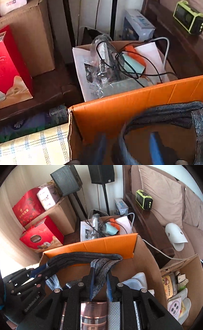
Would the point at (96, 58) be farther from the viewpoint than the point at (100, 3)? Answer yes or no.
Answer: No.
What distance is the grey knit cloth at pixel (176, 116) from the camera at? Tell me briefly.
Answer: Roughly 17.8 cm from the viewpoint.
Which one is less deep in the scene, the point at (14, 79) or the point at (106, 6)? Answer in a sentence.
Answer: Pretty sure it's the point at (14, 79).
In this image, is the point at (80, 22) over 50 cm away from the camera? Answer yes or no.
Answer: Yes.
